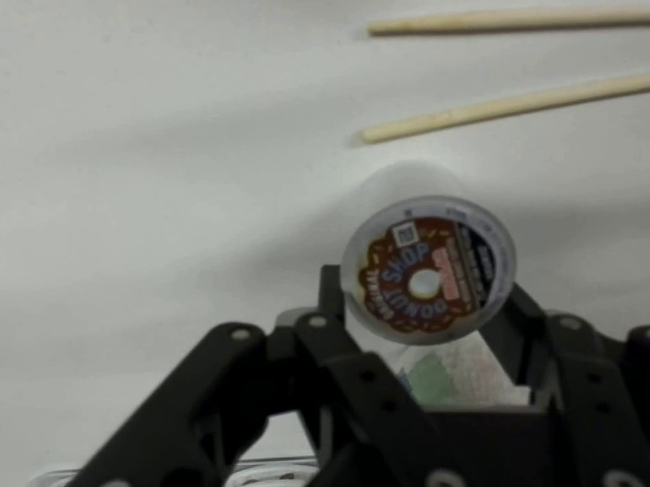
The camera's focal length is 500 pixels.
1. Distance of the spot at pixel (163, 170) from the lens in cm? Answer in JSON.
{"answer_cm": 17.5}
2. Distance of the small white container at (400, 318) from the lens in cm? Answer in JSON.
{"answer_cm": 14.5}
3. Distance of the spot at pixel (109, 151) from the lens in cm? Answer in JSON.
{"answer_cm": 17.2}
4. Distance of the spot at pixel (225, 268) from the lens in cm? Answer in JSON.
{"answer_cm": 19.7}
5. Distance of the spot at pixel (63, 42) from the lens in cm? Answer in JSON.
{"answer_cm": 15.3}
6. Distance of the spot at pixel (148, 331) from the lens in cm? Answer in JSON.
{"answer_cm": 21.7}
